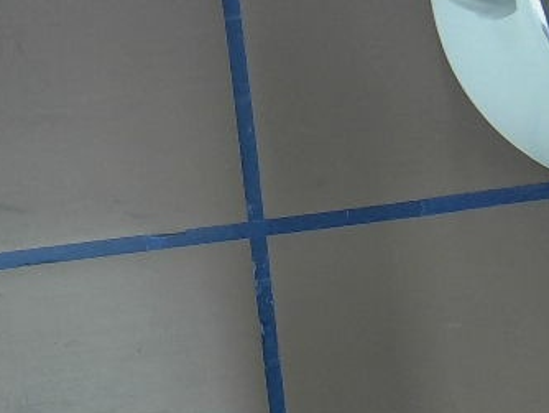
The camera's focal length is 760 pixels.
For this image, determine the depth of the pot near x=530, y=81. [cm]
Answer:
Roughly 35.4 centimeters
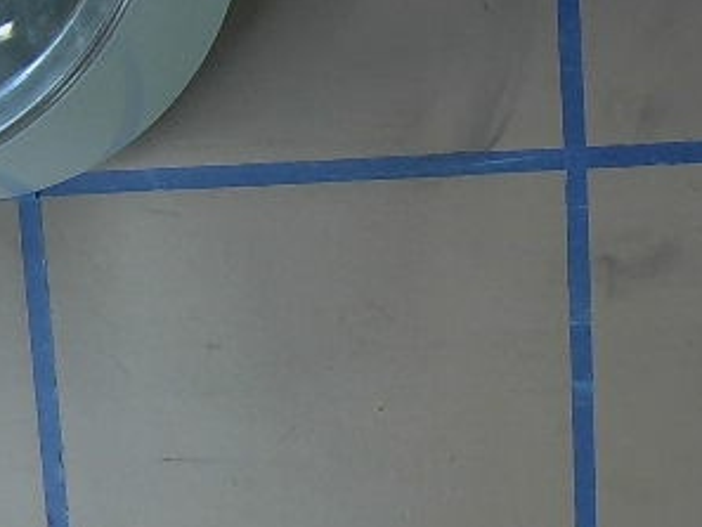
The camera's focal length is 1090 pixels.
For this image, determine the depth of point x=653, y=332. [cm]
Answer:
Roughly 48.2 centimeters
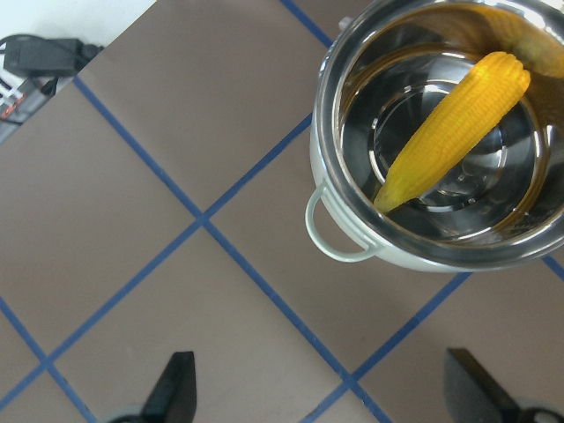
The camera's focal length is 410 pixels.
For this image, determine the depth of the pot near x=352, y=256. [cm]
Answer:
Roughly 32.6 centimeters
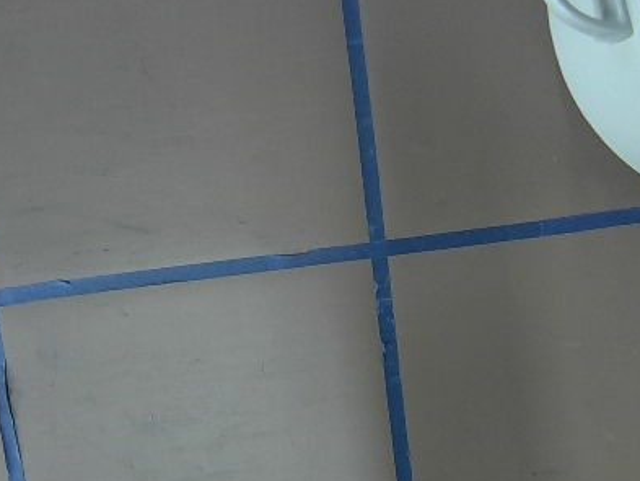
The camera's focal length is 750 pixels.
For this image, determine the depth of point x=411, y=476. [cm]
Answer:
Roughly 46.4 centimeters
